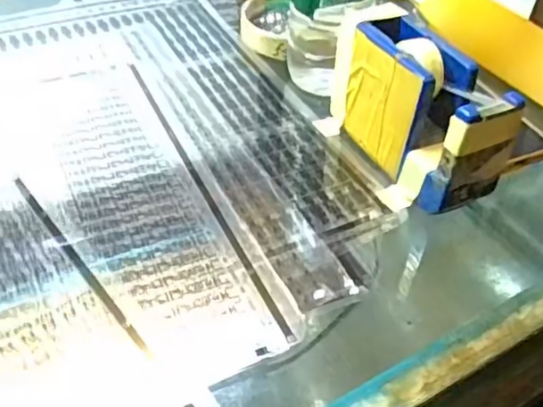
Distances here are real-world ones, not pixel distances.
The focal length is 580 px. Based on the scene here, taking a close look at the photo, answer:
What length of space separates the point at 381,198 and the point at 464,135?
0.249ft

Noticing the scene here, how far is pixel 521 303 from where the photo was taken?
12.80 inches

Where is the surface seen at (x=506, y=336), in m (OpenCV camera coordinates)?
(0.130, 0.073, 0.310)

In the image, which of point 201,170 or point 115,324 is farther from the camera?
point 201,170

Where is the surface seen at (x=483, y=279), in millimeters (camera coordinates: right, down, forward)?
(208, 75, 552)

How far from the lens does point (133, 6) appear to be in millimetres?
561

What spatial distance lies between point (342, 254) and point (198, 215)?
0.302 ft

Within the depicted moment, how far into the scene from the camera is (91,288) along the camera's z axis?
1.017ft

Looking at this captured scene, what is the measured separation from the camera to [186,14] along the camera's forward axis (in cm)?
55.7

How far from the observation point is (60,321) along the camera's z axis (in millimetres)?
295

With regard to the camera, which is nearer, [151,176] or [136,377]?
[136,377]

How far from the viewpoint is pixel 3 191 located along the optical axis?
1.192 feet

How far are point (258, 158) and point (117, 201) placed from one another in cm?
10.0

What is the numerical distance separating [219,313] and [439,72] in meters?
0.197

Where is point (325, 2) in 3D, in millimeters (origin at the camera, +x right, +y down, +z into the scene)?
(39, -142, 416)

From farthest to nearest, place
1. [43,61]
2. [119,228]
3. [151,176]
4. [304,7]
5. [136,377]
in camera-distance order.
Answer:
1. [43,61]
2. [304,7]
3. [151,176]
4. [119,228]
5. [136,377]

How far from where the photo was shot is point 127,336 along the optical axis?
0.949 feet

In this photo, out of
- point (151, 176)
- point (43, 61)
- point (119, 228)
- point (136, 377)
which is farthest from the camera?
point (43, 61)

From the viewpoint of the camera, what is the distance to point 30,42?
0.505 m

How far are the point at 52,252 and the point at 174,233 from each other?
68mm

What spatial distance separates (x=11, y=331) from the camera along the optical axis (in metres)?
0.290

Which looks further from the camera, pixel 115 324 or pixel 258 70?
pixel 258 70

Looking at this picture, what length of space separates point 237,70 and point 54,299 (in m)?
0.258
